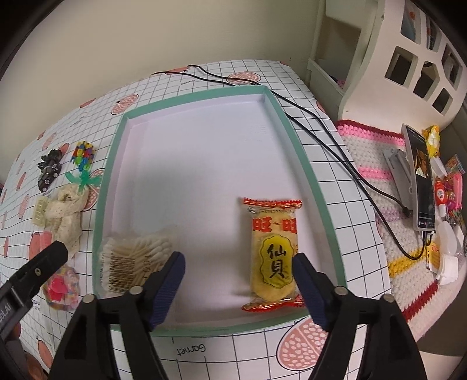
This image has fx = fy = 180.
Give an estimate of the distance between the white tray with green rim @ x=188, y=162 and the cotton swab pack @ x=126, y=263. approx 13.4 cm
